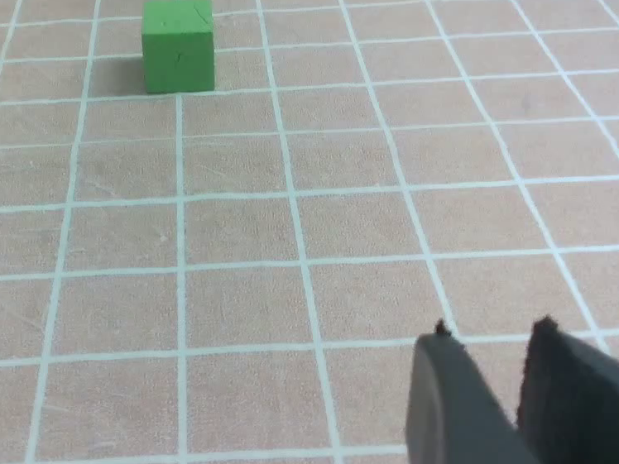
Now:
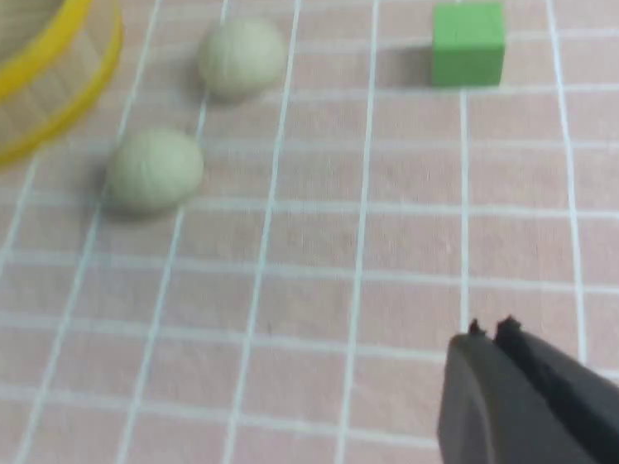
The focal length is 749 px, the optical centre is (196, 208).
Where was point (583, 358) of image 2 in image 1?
[318, 331]
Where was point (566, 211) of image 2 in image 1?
[284, 192]
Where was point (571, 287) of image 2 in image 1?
[295, 262]
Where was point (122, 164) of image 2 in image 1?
out of view
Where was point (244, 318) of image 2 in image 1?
out of view
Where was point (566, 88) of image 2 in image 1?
[279, 90]
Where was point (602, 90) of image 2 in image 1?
[315, 89]
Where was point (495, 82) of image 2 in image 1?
[210, 87]
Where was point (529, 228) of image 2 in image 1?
[249, 212]
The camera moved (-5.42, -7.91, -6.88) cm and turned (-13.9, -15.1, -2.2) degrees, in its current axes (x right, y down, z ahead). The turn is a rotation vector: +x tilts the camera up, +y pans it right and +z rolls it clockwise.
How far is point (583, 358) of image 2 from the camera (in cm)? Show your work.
Same point in image 1: (318, 331)
Lens distortion: small
Without the rotation = (318, 331) rotated by (13.9, 15.1, 2.2) degrees = (531, 159)
Disparity in y = 159 - 358 = -199 px
Pixels from centre = 159 - 208 = -49 px
Depth = (focal length * move down - pixels from centre * move ahead) / disparity = (749 * (-7.91) - (-49) * (-6.88)) / (-199) = (-5924.59 - 337.12) / (-199) = -6261.71 / (-199) = 31.5 cm
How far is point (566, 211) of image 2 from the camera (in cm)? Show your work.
Same point in image 1: (284, 192)
Lens distortion: small
Without the rotation = (284, 192) rotated by (13.9, 15.1, 2.2) degrees = (508, 4)
Disparity in y = 4 - 211 = -207 px
Pixels from centre = 4 - 208 = -204 px
Depth = (focal length * move down - pixels from centre * move ahead) / disparity = (749 * (-7.91) - (-204) * (-6.88)) / (-207) = (-5924.59 - 1403.52) / (-207) = -7328.11 / (-207) = 35.4 cm
